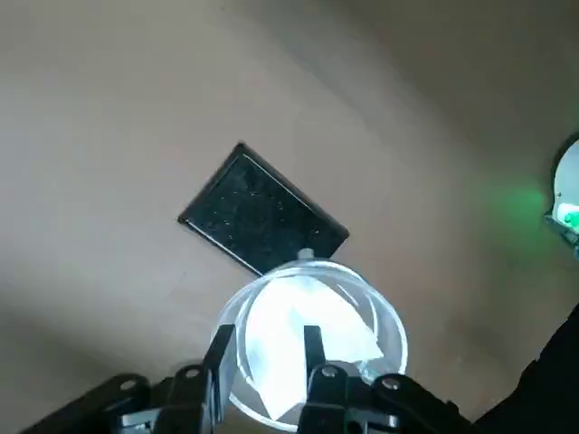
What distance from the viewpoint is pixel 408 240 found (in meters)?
0.556

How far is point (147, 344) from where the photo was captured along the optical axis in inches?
19.40

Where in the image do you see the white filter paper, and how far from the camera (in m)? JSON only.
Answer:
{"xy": [290, 326], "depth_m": 0.175}

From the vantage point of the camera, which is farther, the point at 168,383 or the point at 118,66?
the point at 118,66

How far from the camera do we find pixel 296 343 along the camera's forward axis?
0.173 meters

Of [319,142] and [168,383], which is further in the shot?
[319,142]

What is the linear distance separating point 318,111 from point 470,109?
246 mm

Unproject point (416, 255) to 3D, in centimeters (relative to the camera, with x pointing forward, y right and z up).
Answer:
(56.5, 20.4, -6.0)

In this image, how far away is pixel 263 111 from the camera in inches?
18.38

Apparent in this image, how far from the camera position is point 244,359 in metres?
0.174

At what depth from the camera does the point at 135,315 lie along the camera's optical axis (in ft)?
1.579

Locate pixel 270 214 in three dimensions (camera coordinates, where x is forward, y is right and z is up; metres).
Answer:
(0.482, -0.028, 0.005)

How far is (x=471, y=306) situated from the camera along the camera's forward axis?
61.2cm

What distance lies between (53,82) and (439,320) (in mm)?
659

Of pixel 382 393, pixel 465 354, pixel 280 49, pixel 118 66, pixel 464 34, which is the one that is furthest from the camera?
pixel 465 354

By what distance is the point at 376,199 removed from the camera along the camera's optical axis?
530 millimetres

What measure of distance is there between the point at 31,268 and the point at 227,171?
27.6 cm

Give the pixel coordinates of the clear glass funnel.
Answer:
[366, 306]

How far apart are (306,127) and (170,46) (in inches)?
7.76
